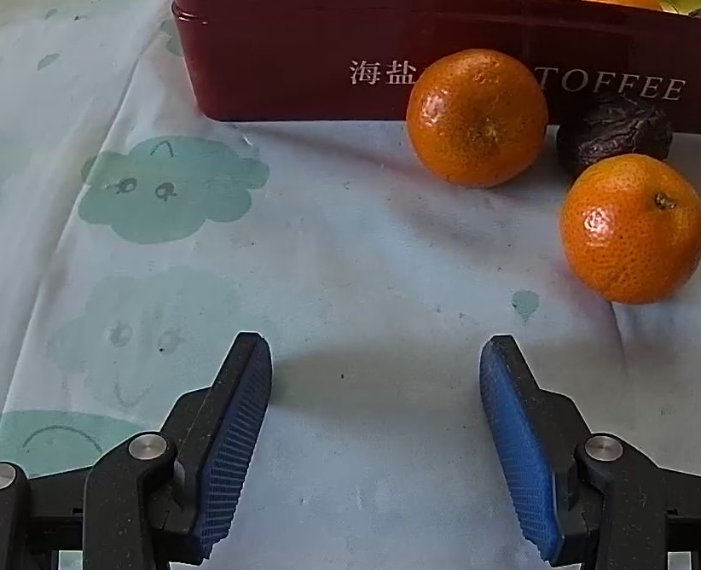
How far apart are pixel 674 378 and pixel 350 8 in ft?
0.46

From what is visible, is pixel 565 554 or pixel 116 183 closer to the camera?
pixel 565 554

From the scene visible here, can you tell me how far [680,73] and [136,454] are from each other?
19.3cm

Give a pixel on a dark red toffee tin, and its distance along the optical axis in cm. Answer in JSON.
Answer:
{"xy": [285, 58], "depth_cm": 15.3}

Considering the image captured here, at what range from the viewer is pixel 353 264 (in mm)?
145

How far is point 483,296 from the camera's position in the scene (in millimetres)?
138

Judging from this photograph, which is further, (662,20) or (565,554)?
(662,20)

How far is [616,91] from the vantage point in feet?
0.51

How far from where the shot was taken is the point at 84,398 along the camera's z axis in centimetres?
12.6

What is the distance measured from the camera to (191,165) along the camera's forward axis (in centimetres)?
16.6

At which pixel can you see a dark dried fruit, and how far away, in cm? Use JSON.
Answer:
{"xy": [616, 135], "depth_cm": 13.5}

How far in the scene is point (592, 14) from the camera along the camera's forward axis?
13.1 centimetres

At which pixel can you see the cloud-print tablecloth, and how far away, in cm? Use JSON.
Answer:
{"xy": [29, 271], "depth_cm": 14.6}

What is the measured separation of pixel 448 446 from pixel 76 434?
0.308 feet

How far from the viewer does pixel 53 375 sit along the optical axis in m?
0.13

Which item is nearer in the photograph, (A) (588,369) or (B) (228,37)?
(A) (588,369)

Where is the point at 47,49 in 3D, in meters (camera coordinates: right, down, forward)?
(-0.153, -0.111, 0.210)

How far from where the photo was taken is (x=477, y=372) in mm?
128

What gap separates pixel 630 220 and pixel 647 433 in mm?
55

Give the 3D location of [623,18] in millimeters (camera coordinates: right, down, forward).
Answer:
(85, -80, 131)
